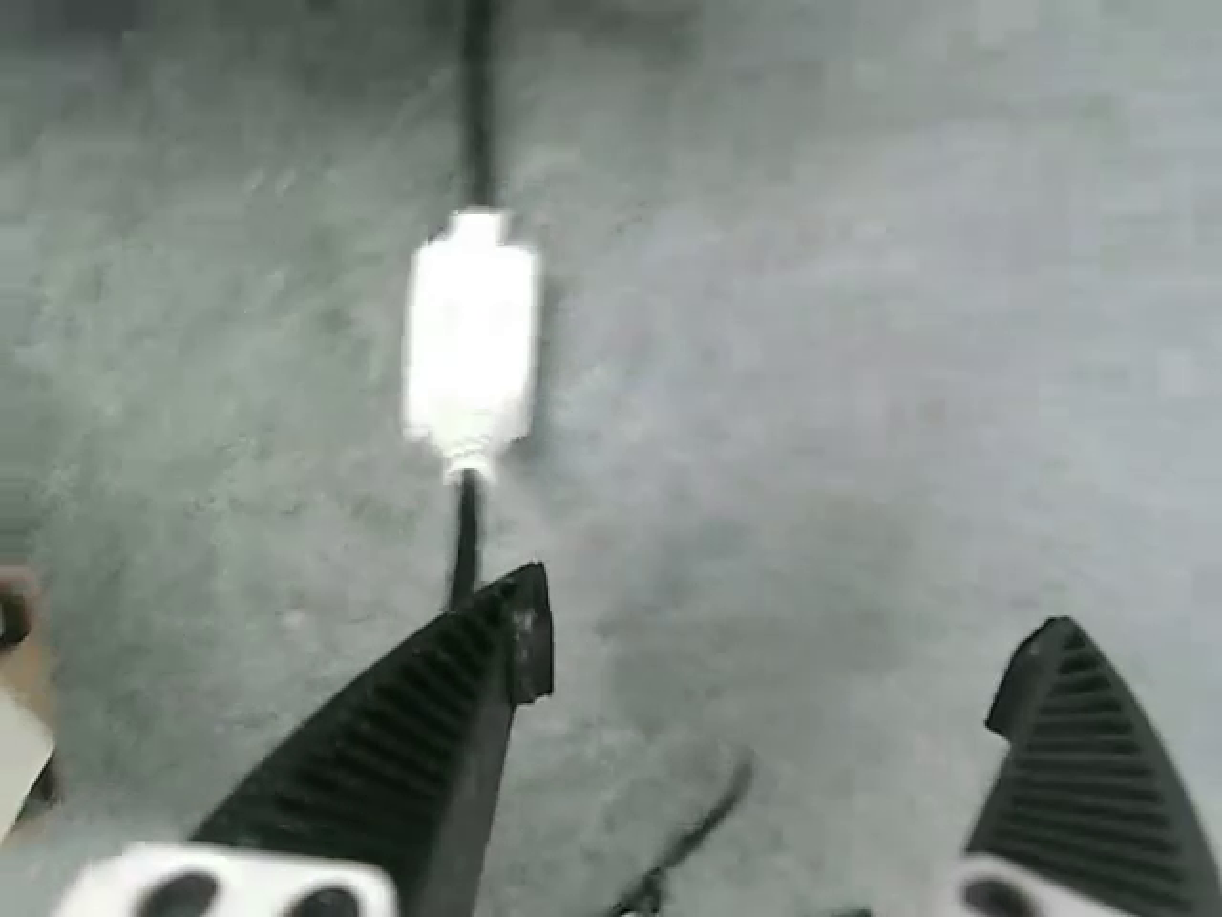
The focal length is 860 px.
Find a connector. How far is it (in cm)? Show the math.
Position in the image: (472, 295)
Edge pixels: (463, 471), (477, 210)
Apparent size = √((477 − 463)² + (471 − 210)²) = 261 px
Actual size ≈ 6.8 cm
Depth = focal length × actual size ÷ apparent size = 860 × 6.8 ÷ 261 = 22.4 cm
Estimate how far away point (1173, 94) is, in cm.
23.9
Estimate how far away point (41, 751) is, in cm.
23.8
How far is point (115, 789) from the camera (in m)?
0.263
